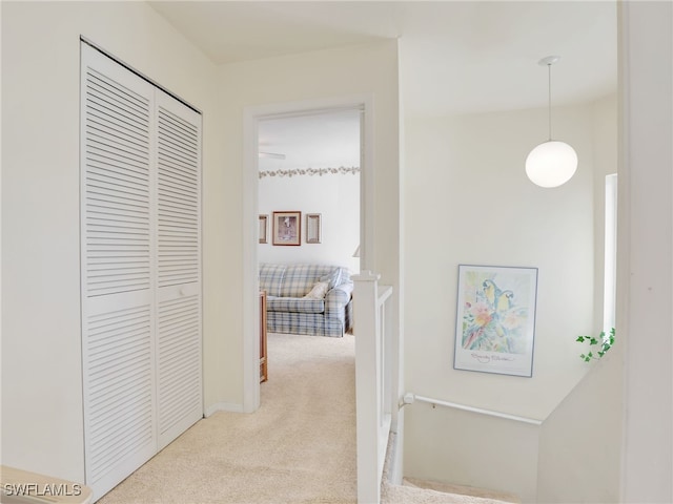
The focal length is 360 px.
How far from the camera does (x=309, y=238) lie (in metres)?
5.75

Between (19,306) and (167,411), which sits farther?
(167,411)

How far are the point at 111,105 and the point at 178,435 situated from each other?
1.85 meters

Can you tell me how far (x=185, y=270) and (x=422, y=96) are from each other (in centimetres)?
237

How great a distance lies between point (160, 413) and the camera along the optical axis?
1972 mm

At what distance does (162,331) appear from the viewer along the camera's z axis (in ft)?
6.56

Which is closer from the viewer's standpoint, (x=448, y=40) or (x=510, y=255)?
(x=448, y=40)

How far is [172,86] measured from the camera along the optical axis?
2068mm

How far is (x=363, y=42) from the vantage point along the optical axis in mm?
2195

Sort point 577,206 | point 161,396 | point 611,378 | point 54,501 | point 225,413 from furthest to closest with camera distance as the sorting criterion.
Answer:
point 577,206 > point 225,413 > point 161,396 > point 611,378 > point 54,501

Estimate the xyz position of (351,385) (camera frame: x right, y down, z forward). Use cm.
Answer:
(13, 113, 298)

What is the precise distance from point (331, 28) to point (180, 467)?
2.54 metres

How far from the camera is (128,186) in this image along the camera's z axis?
1.78m

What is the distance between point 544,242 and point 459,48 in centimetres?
196

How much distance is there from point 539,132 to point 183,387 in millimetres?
3613

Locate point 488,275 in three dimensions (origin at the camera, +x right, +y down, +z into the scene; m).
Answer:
(1.46, 0.23, 3.42)

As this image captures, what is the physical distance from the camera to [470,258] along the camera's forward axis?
3482 millimetres

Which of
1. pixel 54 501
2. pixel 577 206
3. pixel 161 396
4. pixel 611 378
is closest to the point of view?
pixel 54 501

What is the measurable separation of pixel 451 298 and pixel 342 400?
153cm

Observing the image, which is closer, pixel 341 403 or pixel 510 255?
pixel 341 403

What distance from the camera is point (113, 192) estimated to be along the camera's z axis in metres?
1.69

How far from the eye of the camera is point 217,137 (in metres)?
2.46

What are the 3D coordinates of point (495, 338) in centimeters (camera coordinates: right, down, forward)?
(152, 83, 338)
